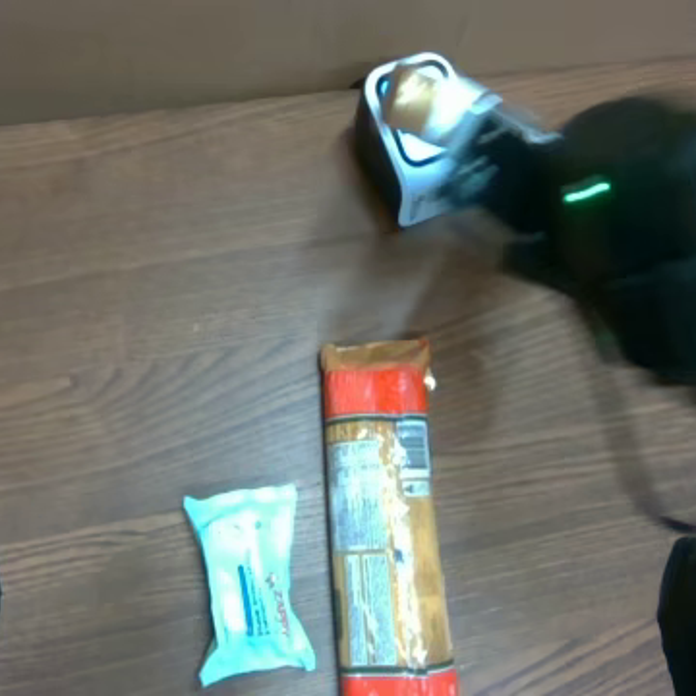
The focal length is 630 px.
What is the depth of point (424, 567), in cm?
45.8
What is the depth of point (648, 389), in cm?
56.9
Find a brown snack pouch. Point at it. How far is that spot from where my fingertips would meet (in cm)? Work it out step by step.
Where the fingertips would meet: at (314, 571), depth ≈ 9.5 cm
Brown snack pouch: at (397, 656), depth ≈ 43.4 cm
Forward = object depth − fingertip depth = 43.4 − 9.5 = 33.9 cm
Right of the fingertips ≈ 5.4 cm
Down from the fingertips ≈ 17.9 cm
Straight-line distance = √(forward² + right² + down²) = √(33.9² + 5.4² + 17.9²) = 38.7 cm
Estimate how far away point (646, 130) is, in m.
0.267
